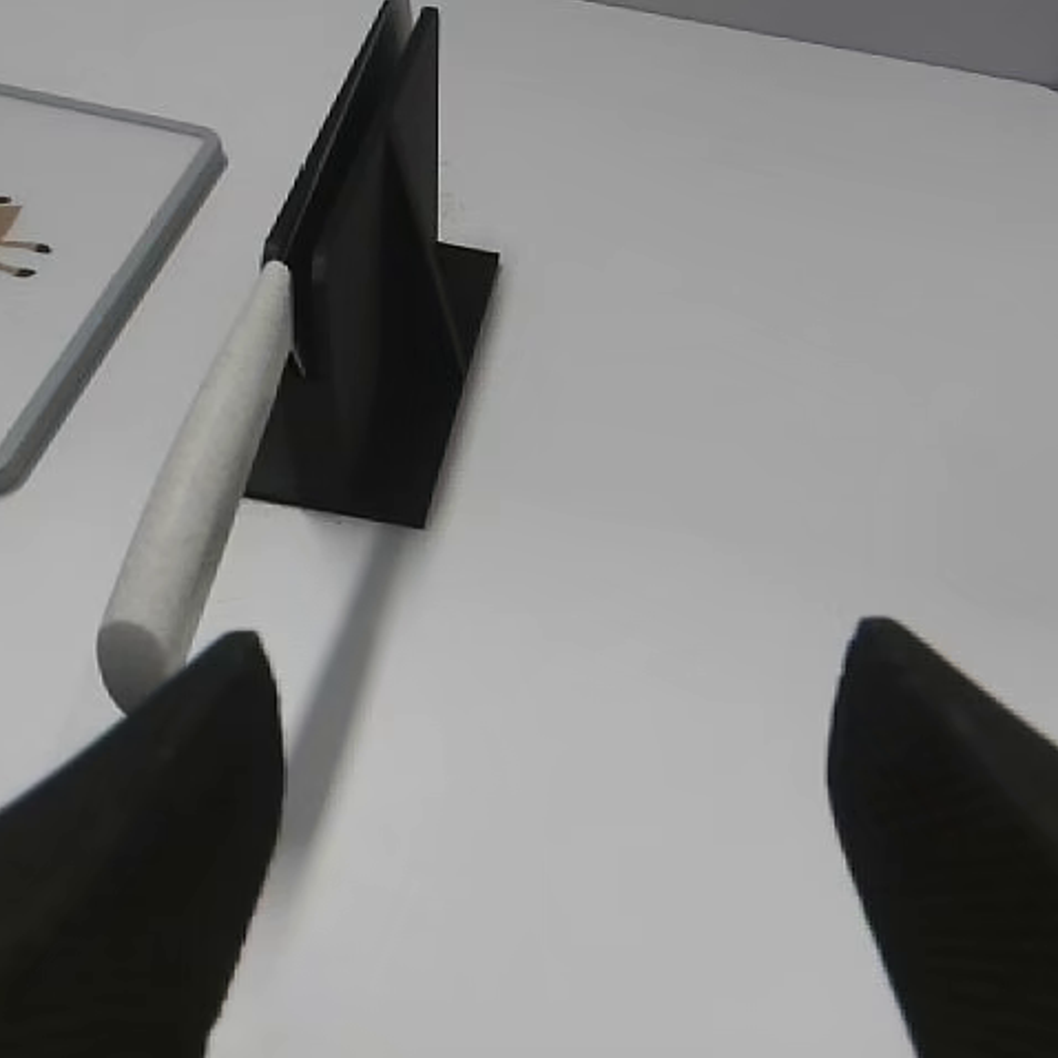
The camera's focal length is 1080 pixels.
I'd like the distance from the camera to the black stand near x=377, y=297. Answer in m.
0.400 metres.
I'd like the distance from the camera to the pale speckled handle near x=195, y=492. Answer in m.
0.274 metres.
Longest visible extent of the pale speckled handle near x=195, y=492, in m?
0.134 metres.
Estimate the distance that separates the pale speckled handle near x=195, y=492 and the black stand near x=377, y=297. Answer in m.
0.147 metres.
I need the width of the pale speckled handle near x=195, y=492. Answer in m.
0.021 metres.
